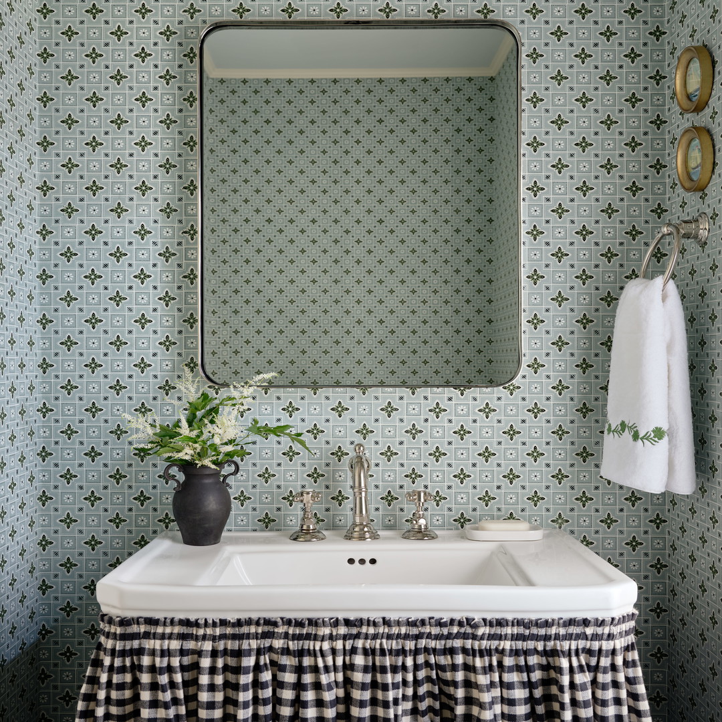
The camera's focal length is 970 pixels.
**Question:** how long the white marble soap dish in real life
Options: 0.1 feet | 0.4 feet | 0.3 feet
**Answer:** 0.4 feet

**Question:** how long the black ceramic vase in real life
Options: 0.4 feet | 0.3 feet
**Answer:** 0.4 feet

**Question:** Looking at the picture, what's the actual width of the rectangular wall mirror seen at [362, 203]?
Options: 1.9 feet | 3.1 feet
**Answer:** 1.9 feet

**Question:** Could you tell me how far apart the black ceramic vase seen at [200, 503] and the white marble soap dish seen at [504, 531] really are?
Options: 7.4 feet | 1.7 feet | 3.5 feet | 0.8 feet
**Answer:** 1.7 feet

